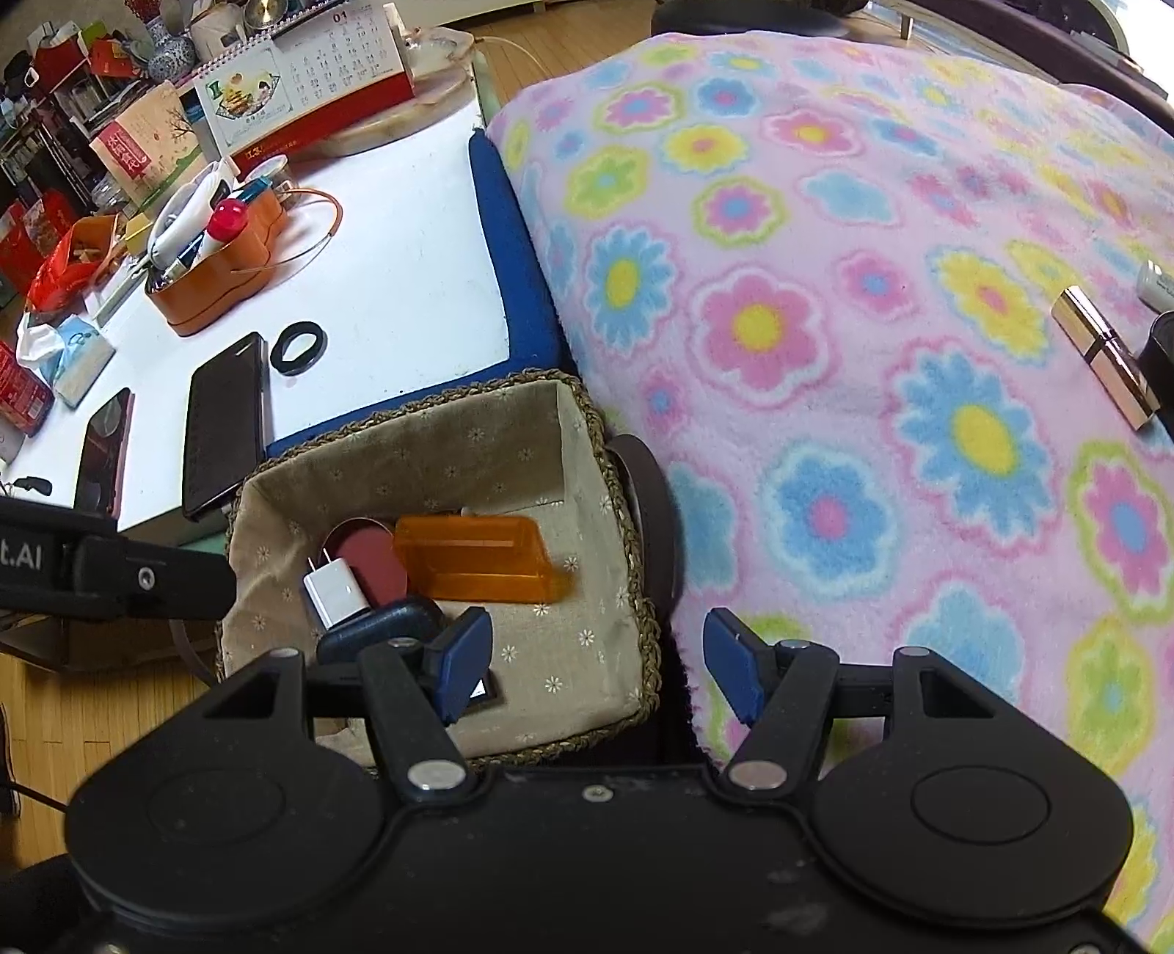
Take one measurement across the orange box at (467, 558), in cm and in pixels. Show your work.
Real size ~ 9.1 cm
Endpoints: (399, 558), (551, 560)
Size in the image = sqrt((551 - 399)**2 + (560 - 558)**2) = 152 px
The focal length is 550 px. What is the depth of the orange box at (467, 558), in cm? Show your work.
Distance from the camera = focal length * real size / size in the image = 550 * 9.1 / 152 = 32.9 cm
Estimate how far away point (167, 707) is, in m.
0.54
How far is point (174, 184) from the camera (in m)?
0.40
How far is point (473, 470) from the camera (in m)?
0.32
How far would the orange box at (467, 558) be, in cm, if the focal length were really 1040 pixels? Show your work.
Distance from the camera = focal length * real size / size in the image = 1040 * 9.1 / 152 = 62.3 cm
